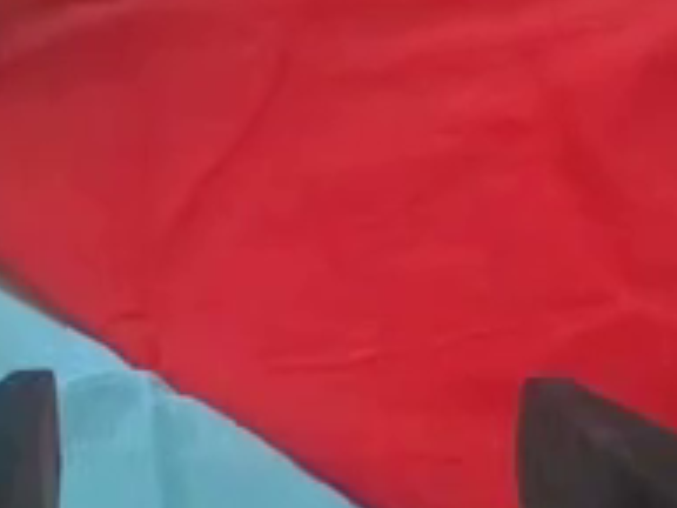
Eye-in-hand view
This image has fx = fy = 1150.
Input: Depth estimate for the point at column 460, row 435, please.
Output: Approx. 26.1 cm.
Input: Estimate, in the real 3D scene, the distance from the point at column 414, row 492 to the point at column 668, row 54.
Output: Approx. 16.2 cm.
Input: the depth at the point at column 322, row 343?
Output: Approx. 27.9 cm.
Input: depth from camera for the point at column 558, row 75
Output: Approx. 34.3 cm.
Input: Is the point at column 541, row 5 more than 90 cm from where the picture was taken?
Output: Nope.
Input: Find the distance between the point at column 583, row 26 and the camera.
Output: Approx. 35.7 cm.
